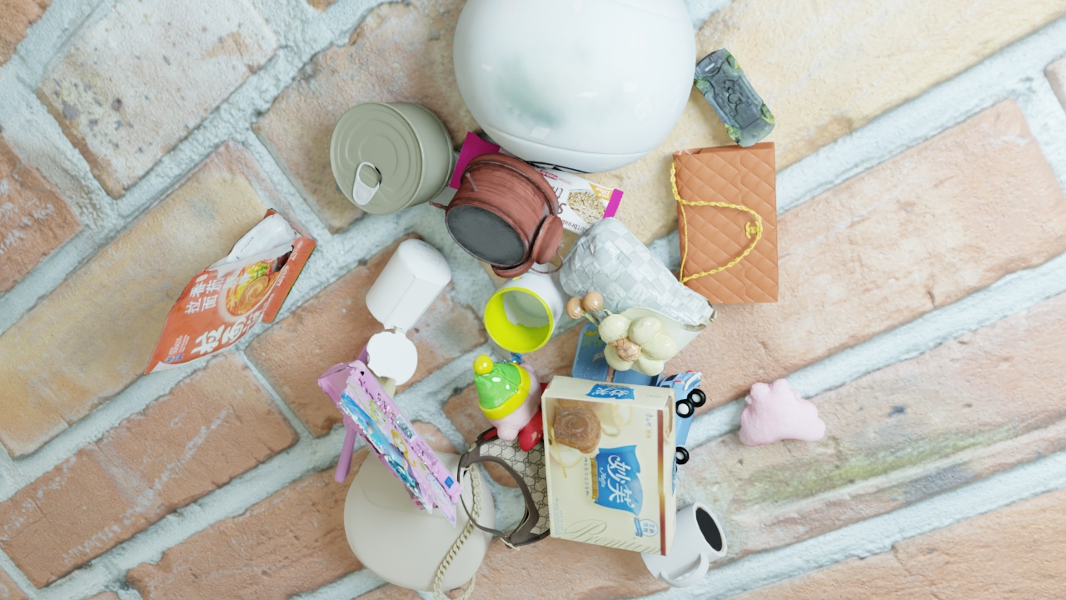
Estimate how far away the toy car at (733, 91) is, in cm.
80.8
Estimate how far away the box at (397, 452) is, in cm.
94.0
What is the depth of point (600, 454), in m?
0.90
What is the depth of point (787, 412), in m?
0.90
